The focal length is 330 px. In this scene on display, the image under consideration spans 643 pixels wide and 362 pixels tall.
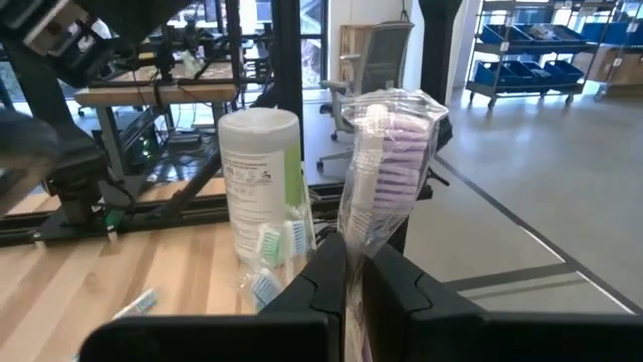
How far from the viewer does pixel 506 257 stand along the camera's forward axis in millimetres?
1735

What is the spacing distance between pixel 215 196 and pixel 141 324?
2.038ft

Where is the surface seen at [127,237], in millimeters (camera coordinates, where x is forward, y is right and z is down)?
(545, -332, 91)

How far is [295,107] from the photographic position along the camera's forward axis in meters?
0.513

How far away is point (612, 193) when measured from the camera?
2337 mm

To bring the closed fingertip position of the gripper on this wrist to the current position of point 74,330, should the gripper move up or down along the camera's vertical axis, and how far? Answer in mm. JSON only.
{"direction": "down", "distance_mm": 156}

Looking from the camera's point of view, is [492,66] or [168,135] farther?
[492,66]

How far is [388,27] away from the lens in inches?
83.28

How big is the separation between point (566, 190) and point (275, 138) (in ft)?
8.931

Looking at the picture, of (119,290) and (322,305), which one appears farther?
(119,290)

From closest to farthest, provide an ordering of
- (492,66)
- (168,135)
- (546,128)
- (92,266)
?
(92,266)
(168,135)
(546,128)
(492,66)

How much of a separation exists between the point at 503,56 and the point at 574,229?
283.1 centimetres

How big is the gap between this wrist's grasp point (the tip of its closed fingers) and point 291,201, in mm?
343

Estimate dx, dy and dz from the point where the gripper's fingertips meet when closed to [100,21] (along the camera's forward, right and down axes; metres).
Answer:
(0.079, -0.140, -0.114)

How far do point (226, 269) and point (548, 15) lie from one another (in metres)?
5.125

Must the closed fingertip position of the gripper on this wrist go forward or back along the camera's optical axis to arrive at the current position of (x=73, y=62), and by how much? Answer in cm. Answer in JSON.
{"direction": "forward", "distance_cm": 8.1}

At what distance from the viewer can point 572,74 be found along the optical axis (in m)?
4.190

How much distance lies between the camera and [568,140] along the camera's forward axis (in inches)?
130.35

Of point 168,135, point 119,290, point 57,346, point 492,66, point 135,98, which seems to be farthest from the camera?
point 492,66

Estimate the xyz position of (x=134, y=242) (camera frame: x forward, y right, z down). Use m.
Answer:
(0.534, -0.313, 0.097)

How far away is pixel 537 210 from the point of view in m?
2.151

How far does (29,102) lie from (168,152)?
2256mm

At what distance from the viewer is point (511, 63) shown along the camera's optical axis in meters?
4.088

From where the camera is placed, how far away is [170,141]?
2.581 meters

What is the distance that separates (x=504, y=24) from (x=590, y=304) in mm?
3495

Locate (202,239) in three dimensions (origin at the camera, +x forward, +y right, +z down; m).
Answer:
(0.543, -0.202, 0.093)

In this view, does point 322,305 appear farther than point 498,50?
No
